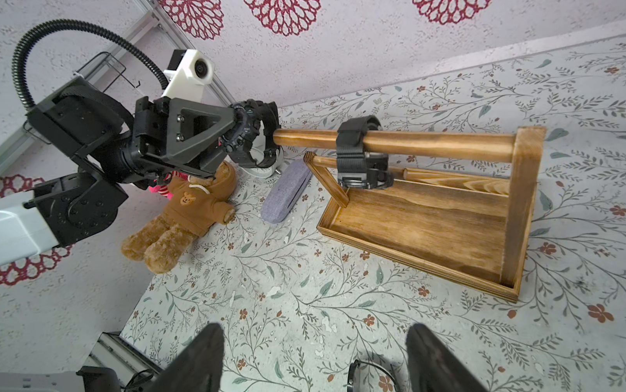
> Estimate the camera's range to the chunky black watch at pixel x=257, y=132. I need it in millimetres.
I'd say 286 millimetres.
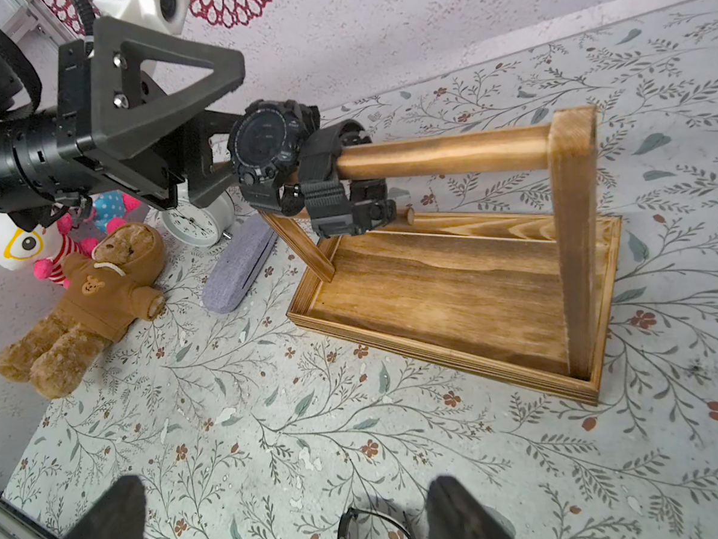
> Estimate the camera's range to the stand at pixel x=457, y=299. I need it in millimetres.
I'd say 438 millimetres.
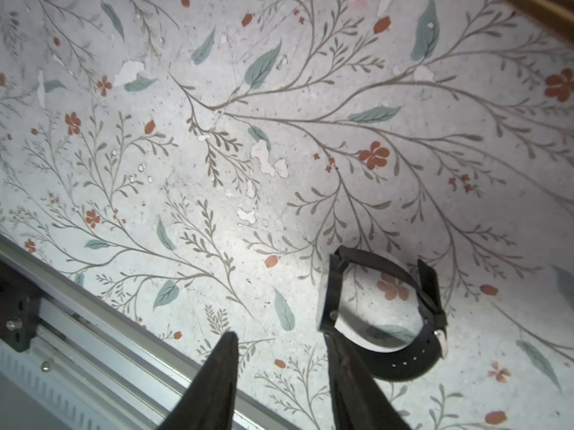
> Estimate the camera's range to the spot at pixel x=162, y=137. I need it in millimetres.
I'd say 177 millimetres.
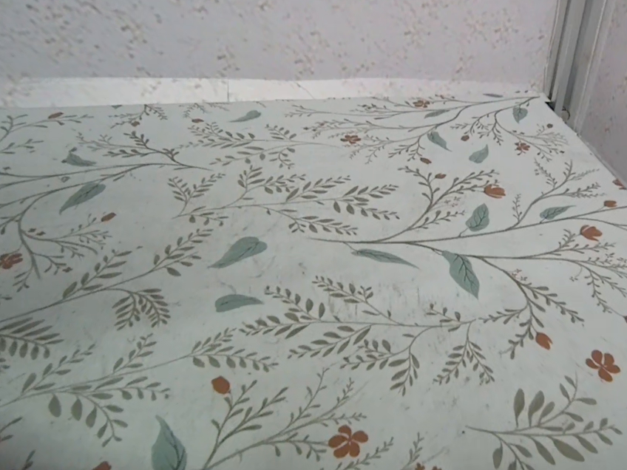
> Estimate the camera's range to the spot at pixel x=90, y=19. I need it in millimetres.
I'd say 473 millimetres.
